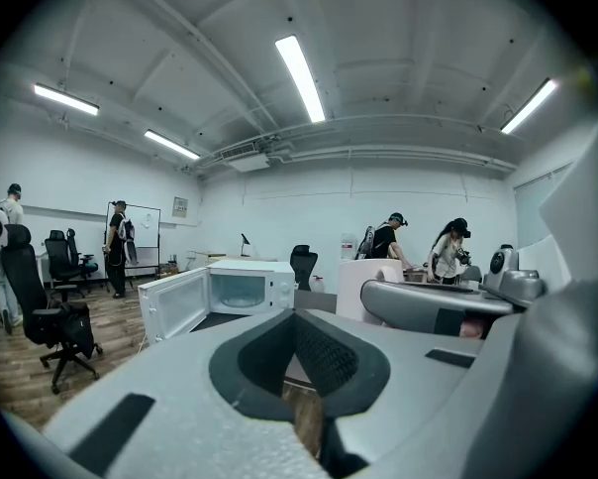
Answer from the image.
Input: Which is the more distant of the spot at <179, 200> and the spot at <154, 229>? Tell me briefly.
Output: The spot at <179, 200> is more distant.
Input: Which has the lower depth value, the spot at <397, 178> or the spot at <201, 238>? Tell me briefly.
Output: Looks like the spot at <397, 178>.
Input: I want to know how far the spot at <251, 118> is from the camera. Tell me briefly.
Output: Estimated at 2.17 metres.
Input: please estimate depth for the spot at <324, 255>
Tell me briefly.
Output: Close to 2.95 metres.
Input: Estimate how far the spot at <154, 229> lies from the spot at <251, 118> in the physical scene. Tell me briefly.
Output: Around 3.12 metres.
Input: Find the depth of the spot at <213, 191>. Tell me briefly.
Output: The spot at <213, 191> sits about 3.96 metres away.
